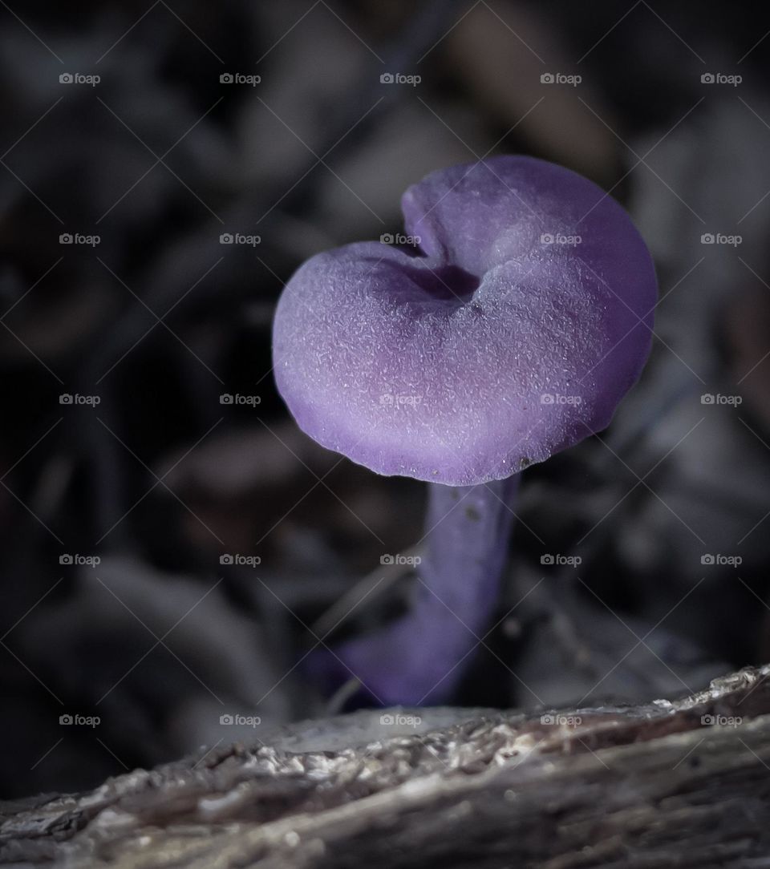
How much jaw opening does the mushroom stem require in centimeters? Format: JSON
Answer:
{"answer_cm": 0.8}
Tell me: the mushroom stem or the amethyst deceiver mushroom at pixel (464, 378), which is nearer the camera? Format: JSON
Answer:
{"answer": "amethyst deceiver mushroom"}
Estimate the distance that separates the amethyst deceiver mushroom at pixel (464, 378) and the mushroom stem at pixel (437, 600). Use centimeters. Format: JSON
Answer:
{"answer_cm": 3.5}
